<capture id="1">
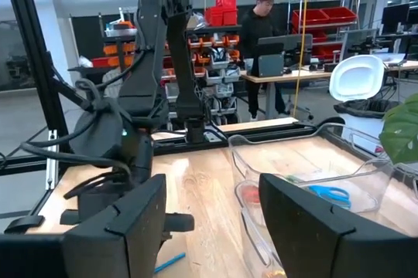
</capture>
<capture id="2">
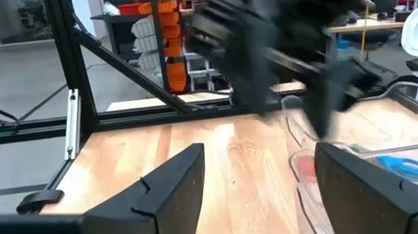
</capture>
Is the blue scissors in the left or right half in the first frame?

Right

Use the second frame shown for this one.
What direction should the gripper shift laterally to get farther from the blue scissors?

Left

